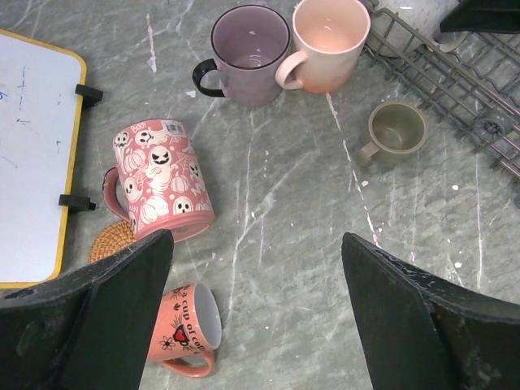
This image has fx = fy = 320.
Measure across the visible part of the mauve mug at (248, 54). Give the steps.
Real span ≈ 8.2 cm
Opposite edges: (211, 45), (281, 62)
Span in the image = √((281 - 211)² + (62 - 45)²) = 72 px
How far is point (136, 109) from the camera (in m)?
0.432
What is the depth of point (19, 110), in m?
0.367
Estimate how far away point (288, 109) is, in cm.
42.6
